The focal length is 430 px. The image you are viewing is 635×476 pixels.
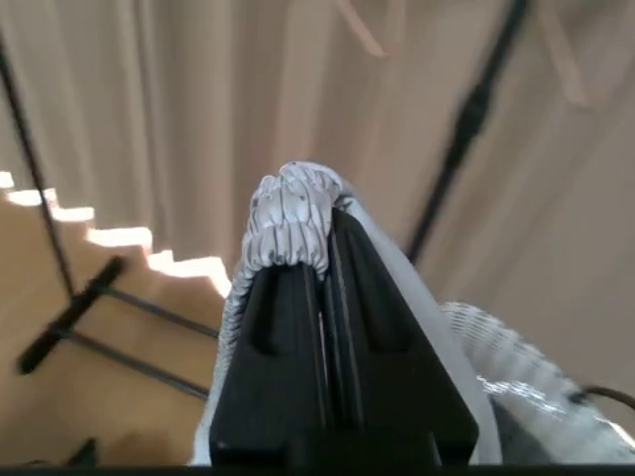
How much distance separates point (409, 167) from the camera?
796 mm

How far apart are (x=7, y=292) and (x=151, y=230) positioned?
37.4 centimetres

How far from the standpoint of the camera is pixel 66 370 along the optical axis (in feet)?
2.919

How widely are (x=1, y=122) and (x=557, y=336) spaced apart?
1366 millimetres

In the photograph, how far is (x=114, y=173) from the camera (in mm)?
978

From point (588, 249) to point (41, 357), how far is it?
1.145m

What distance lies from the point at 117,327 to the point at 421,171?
0.759 metres

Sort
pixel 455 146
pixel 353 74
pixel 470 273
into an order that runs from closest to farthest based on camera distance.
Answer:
pixel 455 146 → pixel 353 74 → pixel 470 273

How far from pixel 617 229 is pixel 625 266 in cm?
9.8

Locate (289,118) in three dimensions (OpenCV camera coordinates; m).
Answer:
(-0.053, -0.219, 0.783)

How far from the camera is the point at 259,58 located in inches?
28.15

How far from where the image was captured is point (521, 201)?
2.596 feet

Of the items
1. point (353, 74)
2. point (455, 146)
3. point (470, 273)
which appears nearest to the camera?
point (455, 146)

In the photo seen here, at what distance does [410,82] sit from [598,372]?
2.633 ft

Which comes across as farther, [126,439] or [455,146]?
[126,439]

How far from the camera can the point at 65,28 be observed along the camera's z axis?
73.5cm

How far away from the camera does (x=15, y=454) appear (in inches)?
30.78

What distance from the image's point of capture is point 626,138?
680 mm

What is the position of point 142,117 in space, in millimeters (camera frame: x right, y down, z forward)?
(-356, -246, 840)

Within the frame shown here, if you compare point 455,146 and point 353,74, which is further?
point 353,74

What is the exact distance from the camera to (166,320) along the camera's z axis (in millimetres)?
1001

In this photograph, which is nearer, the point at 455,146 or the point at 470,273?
the point at 455,146

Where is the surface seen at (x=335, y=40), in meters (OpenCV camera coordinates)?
(0.027, -0.310, 0.672)
